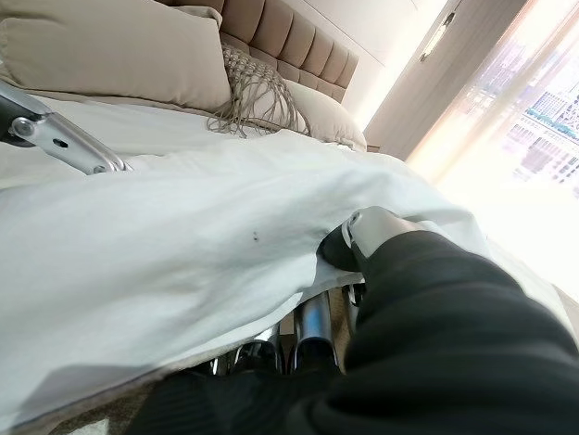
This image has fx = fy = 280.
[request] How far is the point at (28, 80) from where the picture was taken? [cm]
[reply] 53.2 cm.
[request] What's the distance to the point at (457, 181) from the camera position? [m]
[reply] 2.452 m.
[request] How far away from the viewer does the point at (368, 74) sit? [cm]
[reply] 202.2 cm.
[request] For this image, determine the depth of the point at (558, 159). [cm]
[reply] 195.3 cm.
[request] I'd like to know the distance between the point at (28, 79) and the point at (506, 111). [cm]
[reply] 258.1 cm.
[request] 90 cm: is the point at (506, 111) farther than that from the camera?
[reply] Yes.
